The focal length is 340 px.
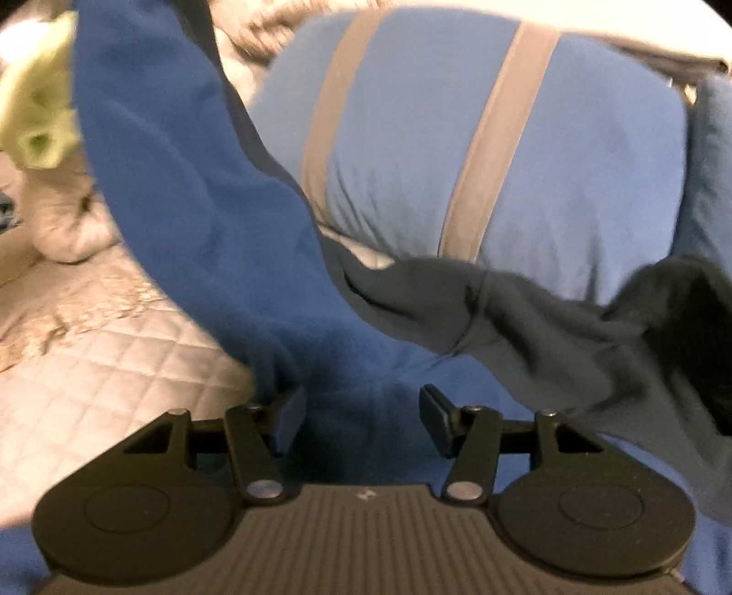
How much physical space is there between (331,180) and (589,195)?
0.264 m

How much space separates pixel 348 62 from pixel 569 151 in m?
0.269

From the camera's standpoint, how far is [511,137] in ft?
0.803

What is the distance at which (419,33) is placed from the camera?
277 mm

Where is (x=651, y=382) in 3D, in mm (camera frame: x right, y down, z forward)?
(199, 48, 172)

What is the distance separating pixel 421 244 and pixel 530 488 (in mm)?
283

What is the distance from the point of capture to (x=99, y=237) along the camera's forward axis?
0.342m

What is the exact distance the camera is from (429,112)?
11.07 inches

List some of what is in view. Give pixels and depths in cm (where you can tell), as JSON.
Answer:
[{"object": "quilted cream bed cover", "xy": [105, 333], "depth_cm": 26.4}, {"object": "blue fleece garment", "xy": [192, 192]}]

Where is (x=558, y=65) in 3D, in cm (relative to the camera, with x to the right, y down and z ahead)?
(17.5, -22.5, 21.1)

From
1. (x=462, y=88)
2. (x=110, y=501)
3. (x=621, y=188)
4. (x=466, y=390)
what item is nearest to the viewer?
(x=110, y=501)

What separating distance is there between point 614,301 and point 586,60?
0.740ft

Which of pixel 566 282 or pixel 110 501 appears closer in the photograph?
pixel 110 501

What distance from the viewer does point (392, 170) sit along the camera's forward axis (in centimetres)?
31.3

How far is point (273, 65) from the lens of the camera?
40.2 centimetres

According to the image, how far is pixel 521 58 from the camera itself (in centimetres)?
22.6

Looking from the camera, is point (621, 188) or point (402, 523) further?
point (621, 188)

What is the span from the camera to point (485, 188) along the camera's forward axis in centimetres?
26.6
